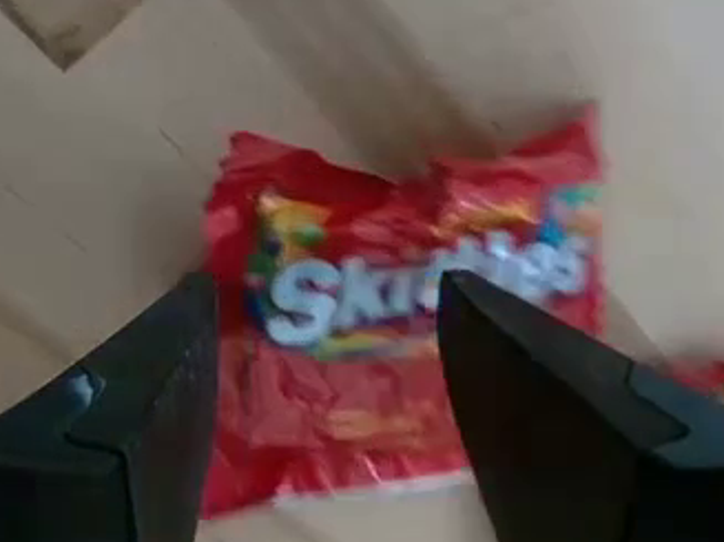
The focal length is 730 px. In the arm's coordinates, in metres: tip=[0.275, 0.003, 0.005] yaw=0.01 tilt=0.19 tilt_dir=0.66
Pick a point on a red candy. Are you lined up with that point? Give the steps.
Red candy: at (335, 240)
Spot straight below the gripper: (344, 303)
Gap right in the image ≈ -0.002 m
Gap up in the image ≈ 0.010 m
Image right, in the arm's axes = (cos(yaw), sin(yaw)) = (cos(0.01), sin(0.01)) = (1.000, 0.010)
Image up, in the arm's axes = (-sin(yaw), cos(yaw)) = (-0.010, 1.000)
Move = gap right × image right + gap up × image up = -0.002 × (1.000, 0.010) + 0.010 × (-0.010, 1.000) = (-0.002, 0.010) m
New position = tip + move = (0.275, 0.003) + (-0.002, 0.010) = (0.273, 0.013) m
Distance to move = √((-0.002)² + 0.010²) = 0.010 m
Lined up (within 0.02 m)? 0.010 < 0.02, so yes
